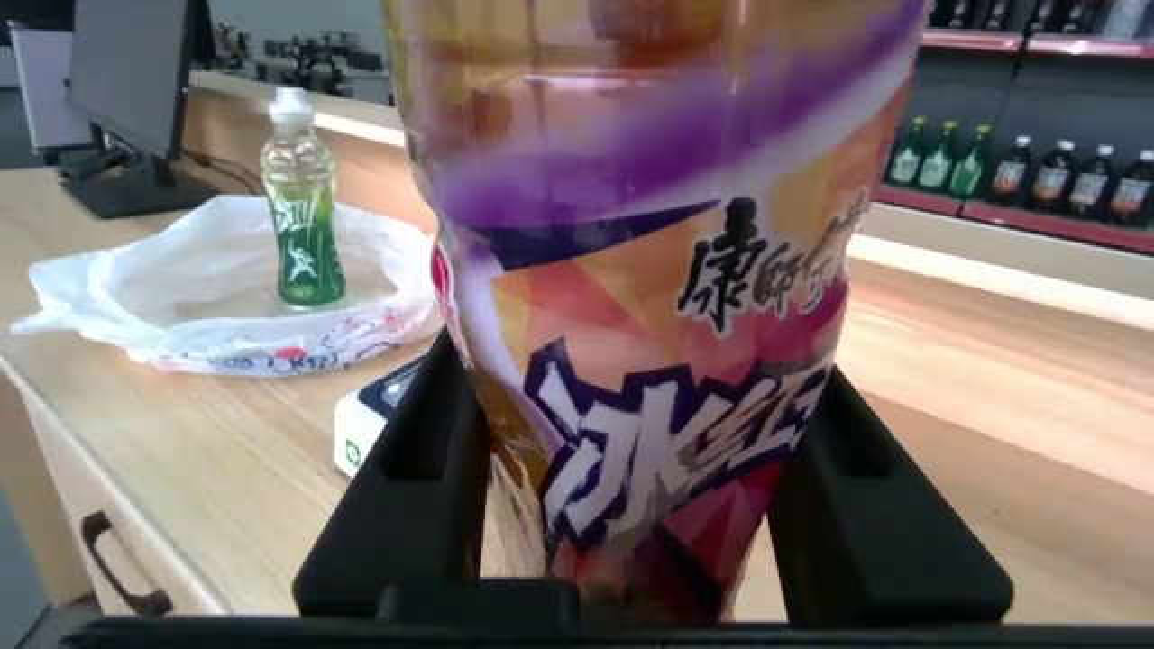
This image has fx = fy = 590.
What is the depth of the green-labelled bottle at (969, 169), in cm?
158.6
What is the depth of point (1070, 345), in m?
0.420
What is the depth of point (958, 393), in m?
0.477
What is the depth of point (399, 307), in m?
0.513
